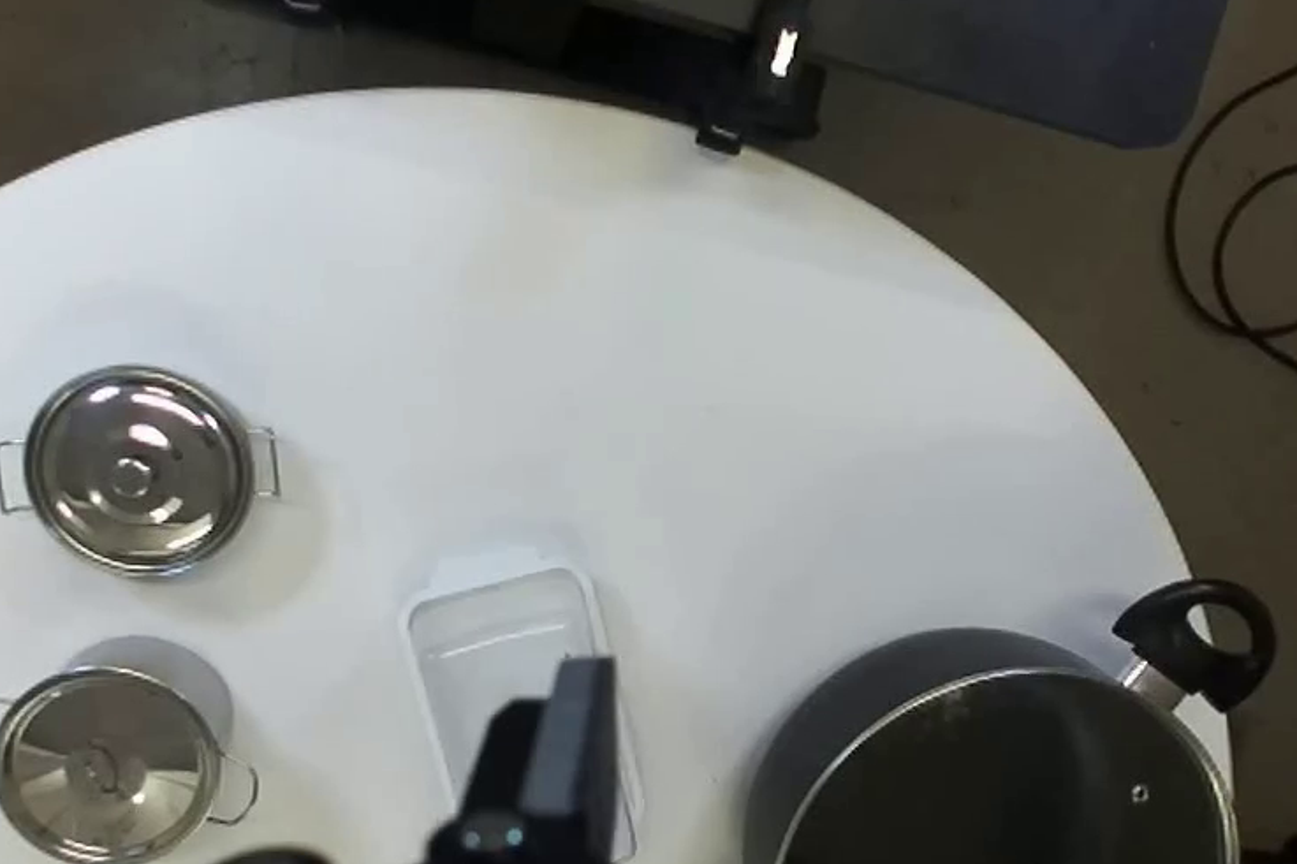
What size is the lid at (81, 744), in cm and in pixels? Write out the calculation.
True size: about 9.1 cm
Endpoints: (28, 691), (177, 840)
Apparent size = sqrt((177 - 28)^2 + (840 - 691)^2) = 211 px
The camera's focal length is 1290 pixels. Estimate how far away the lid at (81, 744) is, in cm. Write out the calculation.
Distance = focal length * true size / apparent size = 1290 * 9.1 / 211 = 55.6 cm
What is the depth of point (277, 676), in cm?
63.3
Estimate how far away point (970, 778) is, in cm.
62.5
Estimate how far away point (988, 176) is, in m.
1.507
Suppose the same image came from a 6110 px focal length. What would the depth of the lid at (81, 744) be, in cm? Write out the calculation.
Distance = focal length * true size / apparent size = 6110 * 9.1 / 211 = 263.5 cm
